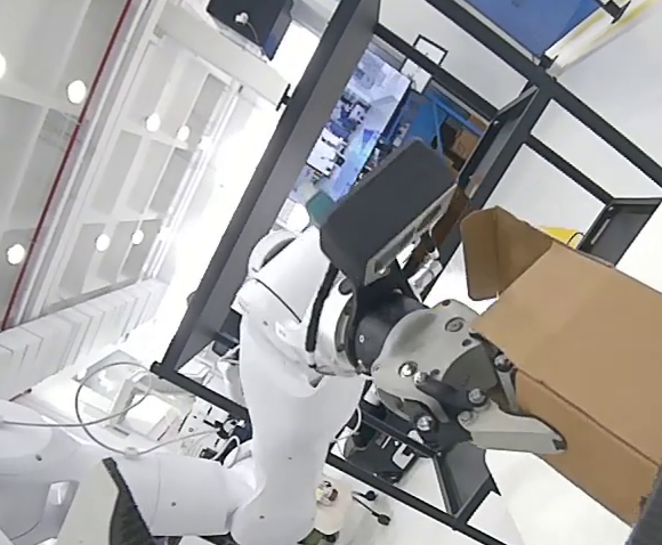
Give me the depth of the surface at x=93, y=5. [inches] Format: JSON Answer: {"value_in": 200.5}
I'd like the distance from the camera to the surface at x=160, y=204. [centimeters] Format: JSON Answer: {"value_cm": 590.9}
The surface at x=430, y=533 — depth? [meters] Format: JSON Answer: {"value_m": 2.123}
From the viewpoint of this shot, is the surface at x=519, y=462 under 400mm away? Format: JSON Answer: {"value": false}
